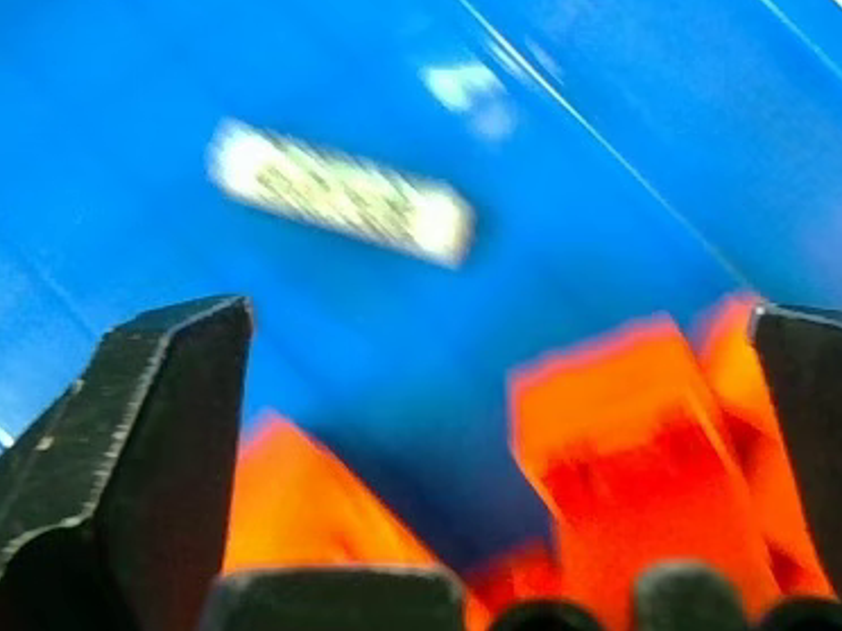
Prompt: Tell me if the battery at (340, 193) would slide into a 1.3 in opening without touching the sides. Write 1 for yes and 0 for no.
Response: 1

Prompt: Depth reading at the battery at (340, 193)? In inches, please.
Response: ~6.6 in

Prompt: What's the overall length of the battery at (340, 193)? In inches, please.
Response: ~2.1 in

